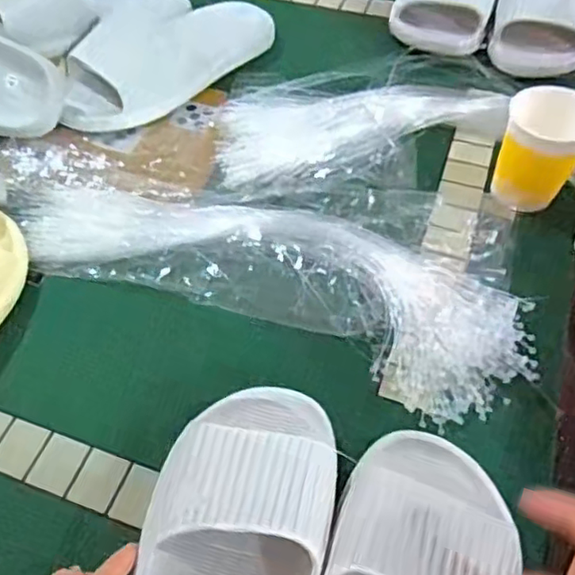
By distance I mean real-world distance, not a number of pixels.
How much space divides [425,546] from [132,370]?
23.9 centimetres

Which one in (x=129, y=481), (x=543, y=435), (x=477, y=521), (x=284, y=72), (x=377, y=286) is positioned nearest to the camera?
(x=477, y=521)

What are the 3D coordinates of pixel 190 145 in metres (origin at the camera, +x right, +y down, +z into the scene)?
(-0.096, -0.136, 0.615)

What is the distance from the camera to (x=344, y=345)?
48.0 cm

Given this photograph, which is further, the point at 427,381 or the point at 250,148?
the point at 250,148

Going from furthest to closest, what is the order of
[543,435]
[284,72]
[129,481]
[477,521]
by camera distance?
[284,72] > [543,435] > [129,481] > [477,521]

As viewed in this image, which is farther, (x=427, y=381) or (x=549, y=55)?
(x=549, y=55)

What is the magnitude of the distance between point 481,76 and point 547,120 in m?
0.181

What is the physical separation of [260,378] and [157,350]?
8.2 cm

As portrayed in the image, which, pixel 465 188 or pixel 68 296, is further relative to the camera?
pixel 465 188

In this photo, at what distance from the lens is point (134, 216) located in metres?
0.519

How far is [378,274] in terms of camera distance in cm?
50.2

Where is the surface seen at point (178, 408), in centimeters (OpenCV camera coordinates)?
(-8.1, 8.9, 44.6)

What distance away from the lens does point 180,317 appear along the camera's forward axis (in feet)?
1.601

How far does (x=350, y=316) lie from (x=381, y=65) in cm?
32.4

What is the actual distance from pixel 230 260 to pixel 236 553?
0.234m

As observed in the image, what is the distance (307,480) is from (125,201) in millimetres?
295

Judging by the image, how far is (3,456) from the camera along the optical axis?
0.404m

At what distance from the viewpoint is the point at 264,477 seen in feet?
1.161

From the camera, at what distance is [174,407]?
1.465ft

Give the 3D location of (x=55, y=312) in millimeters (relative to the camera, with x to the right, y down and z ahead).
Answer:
(-182, 20, 474)

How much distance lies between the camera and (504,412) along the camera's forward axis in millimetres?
454

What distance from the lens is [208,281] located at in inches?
19.78
